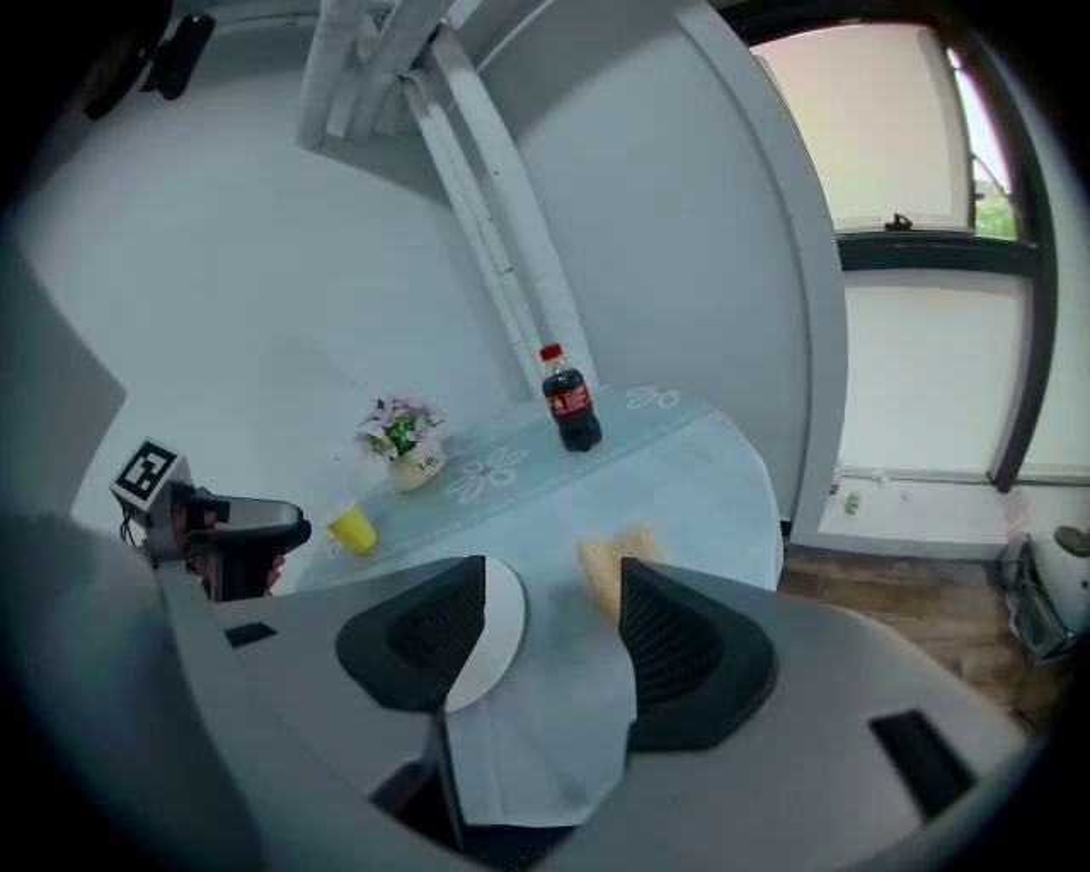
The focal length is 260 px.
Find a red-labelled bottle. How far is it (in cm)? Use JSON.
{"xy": [566, 392], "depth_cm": 34.4}
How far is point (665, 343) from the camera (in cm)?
66.0
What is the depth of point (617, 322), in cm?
70.1
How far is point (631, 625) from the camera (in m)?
0.082
